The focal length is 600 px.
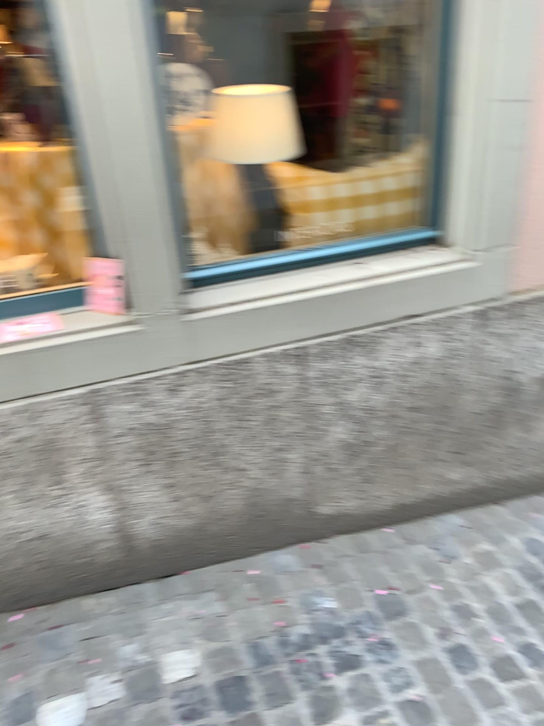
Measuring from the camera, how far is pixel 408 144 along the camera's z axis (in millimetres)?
2014

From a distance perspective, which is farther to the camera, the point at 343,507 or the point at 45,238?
the point at 343,507

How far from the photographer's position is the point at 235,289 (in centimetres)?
175

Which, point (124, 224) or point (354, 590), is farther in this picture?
point (354, 590)

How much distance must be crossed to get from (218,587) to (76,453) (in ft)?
2.12

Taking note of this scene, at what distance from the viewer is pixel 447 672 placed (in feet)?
5.51

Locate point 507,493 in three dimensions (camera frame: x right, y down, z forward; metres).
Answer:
(0.92, 0.54, 2.35)

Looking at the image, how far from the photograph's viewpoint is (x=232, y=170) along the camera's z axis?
6.67 ft

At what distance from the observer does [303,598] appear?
1910 millimetres

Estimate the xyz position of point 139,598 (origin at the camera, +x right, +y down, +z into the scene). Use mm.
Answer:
(-415, 764, 1885)

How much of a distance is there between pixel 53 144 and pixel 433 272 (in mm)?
1217

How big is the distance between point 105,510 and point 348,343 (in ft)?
2.95

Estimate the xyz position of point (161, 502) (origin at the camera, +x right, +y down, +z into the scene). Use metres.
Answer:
(-0.34, 0.46, 1.87)

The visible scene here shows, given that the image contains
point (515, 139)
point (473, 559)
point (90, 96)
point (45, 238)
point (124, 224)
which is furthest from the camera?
point (473, 559)

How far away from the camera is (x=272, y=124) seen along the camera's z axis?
173 centimetres

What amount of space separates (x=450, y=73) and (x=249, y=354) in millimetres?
1019

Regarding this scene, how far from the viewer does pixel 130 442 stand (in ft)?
5.74

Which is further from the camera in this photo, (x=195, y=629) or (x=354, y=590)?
(x=354, y=590)

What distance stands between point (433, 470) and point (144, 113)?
1.53 metres

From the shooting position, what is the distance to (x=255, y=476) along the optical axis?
1.94 metres

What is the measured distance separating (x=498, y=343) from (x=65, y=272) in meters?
1.44

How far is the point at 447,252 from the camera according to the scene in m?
1.94

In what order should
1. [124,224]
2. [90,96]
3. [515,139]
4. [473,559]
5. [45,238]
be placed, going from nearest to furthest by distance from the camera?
[90,96] < [124,224] < [515,139] < [45,238] < [473,559]
